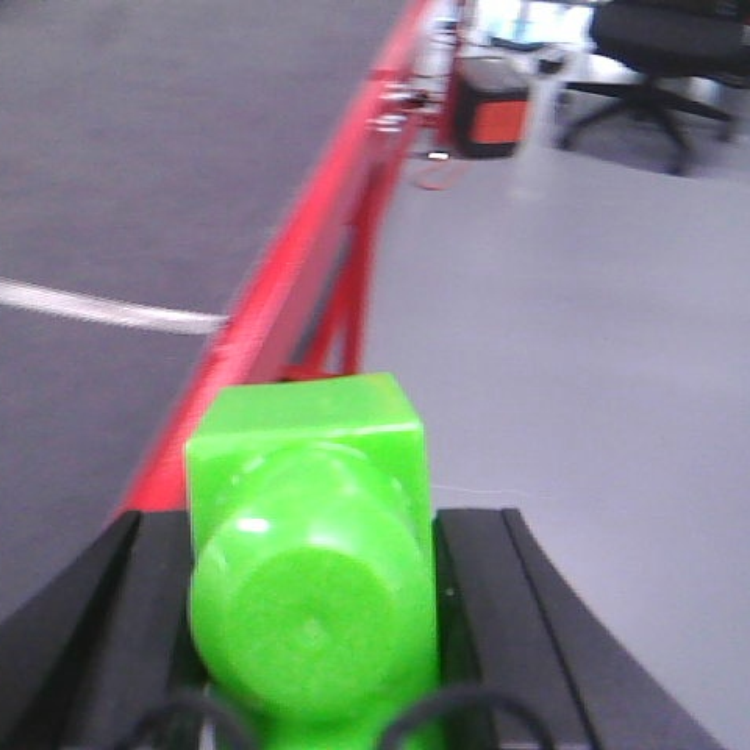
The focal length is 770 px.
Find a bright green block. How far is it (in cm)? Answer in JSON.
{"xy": [308, 580], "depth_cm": 8.8}
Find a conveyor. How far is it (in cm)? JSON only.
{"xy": [16, 188], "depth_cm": 84.4}
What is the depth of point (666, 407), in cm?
175.6
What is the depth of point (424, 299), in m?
2.041
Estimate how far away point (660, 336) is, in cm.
194.4
